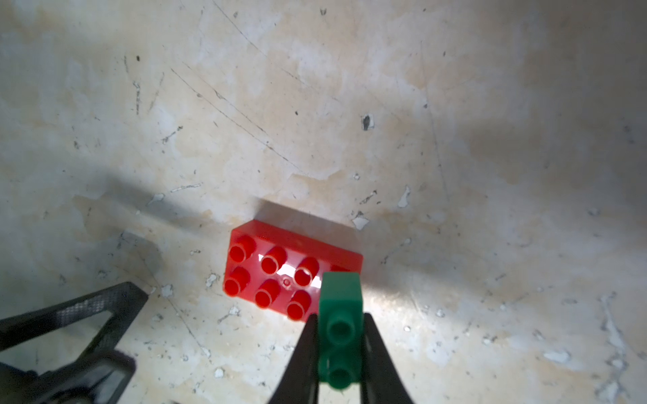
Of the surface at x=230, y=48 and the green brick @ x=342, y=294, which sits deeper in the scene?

surface at x=230, y=48

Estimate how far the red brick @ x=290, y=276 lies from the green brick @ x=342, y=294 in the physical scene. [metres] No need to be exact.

0.04

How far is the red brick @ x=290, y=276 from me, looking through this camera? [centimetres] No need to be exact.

11

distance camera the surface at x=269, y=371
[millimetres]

136

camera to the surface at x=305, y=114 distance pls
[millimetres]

112

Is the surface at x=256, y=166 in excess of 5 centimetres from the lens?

yep

